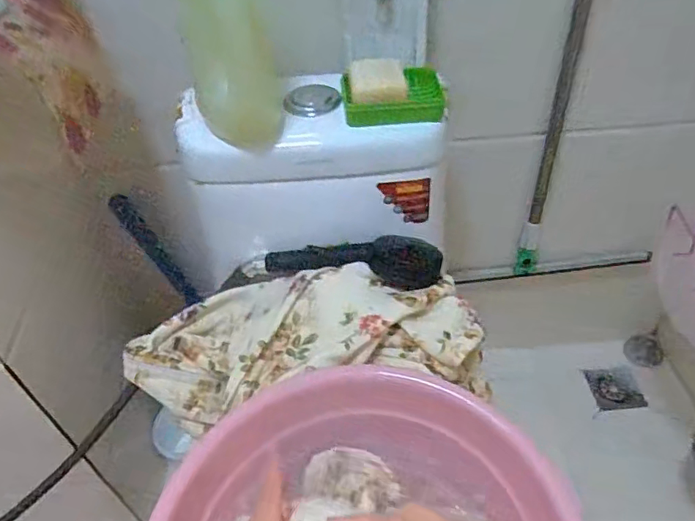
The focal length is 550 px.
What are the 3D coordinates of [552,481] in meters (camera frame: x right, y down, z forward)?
(0.180, 0.195, 0.478)

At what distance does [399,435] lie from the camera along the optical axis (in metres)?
0.58

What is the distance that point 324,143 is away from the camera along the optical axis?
63.6cm

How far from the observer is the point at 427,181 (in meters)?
0.66

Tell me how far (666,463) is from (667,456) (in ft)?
0.04

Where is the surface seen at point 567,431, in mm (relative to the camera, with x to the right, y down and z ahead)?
(514, 399, 1265)

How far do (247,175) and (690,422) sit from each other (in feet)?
3.23

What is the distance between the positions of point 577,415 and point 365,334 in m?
0.89

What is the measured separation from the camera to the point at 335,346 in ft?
1.94

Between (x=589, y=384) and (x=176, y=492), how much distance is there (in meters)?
1.05

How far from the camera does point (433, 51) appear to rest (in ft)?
2.46

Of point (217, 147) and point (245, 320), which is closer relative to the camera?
point (217, 147)

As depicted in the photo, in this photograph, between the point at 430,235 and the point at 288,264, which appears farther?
the point at 430,235

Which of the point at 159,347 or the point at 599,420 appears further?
the point at 599,420

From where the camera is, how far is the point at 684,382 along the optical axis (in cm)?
107.7

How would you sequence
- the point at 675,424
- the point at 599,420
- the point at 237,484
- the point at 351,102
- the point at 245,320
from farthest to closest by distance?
the point at 599,420
the point at 675,424
the point at 245,320
the point at 351,102
the point at 237,484

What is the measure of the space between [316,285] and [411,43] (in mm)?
345

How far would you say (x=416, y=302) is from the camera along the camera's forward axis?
24.33 inches

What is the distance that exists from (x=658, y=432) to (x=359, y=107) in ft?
3.20

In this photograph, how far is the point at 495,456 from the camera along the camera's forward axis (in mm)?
514

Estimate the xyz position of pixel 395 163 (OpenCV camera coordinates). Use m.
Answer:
(0.057, -0.116, 0.652)

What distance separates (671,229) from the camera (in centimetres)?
101.2

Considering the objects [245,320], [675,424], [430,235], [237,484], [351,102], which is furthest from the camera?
[675,424]
